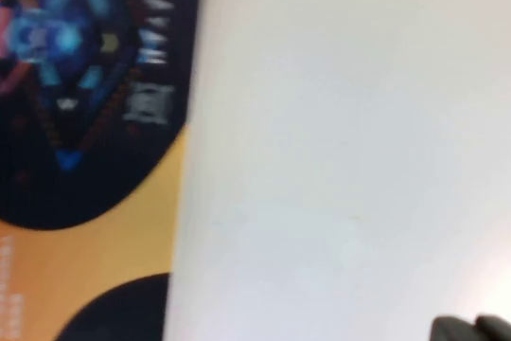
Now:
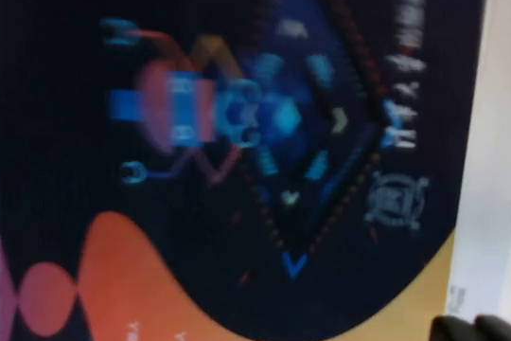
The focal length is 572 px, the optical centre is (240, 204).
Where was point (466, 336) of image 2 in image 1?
on the gripper
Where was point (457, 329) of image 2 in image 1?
on the gripper
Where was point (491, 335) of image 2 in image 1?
on the gripper
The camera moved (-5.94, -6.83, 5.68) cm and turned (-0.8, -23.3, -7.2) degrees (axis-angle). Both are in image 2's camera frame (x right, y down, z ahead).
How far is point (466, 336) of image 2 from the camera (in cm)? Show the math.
Same point in image 1: it moves with the camera, so can't triangulate
Depth by eye ≈ 10.3 cm
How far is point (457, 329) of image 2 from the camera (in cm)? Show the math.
Same point in image 1: it moves with the camera, so can't triangulate
Depth by eye ≈ 10.7 cm
